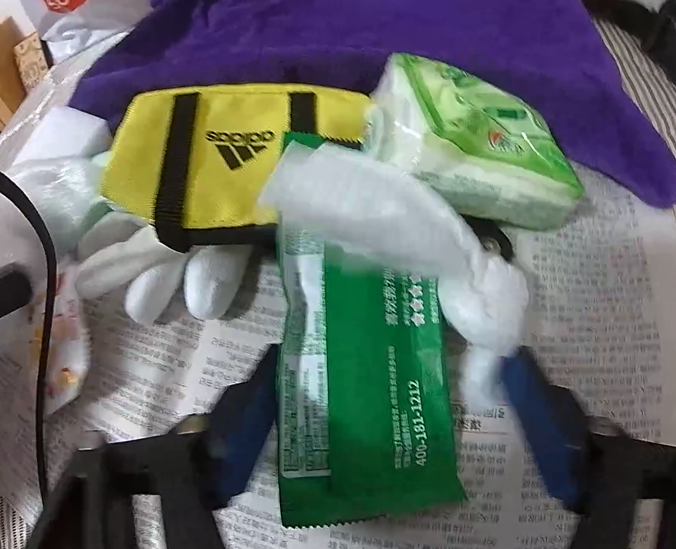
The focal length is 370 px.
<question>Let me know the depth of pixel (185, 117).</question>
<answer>That's 121 mm.</answer>
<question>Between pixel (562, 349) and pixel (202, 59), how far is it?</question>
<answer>209 mm or so.</answer>
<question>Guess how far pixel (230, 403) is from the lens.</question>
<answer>I'd say 86 mm.</answer>
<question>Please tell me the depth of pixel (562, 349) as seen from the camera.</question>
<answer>107 mm.</answer>
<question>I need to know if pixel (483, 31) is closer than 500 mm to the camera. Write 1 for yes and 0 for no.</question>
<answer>1</answer>
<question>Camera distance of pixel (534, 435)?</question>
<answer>It's about 78 mm away.</answer>
